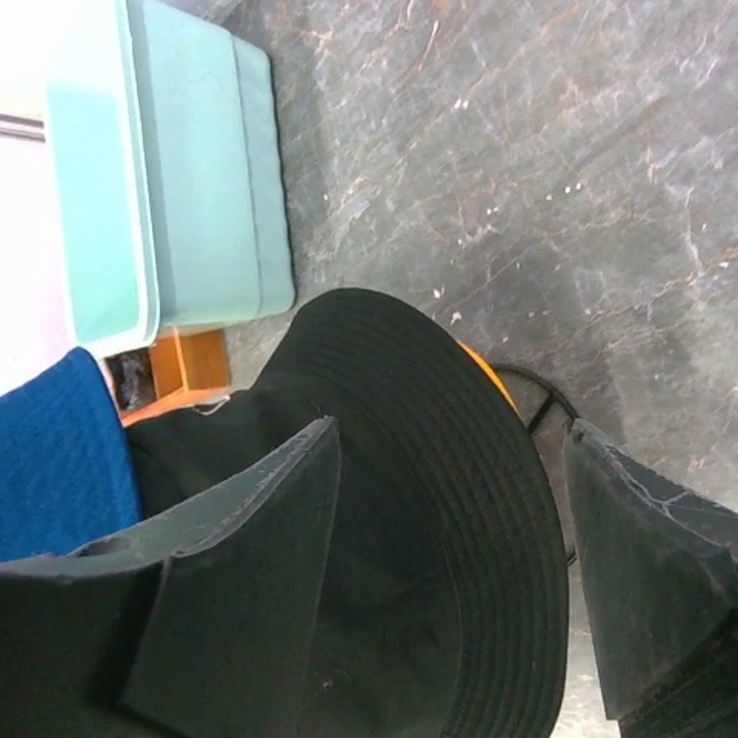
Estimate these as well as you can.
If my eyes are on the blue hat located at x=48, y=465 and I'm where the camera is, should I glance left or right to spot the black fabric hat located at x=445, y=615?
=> right
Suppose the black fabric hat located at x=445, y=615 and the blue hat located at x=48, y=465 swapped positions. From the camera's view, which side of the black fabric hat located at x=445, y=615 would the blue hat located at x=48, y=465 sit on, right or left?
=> right
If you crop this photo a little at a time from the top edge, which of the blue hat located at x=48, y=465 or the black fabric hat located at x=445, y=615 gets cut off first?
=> the blue hat
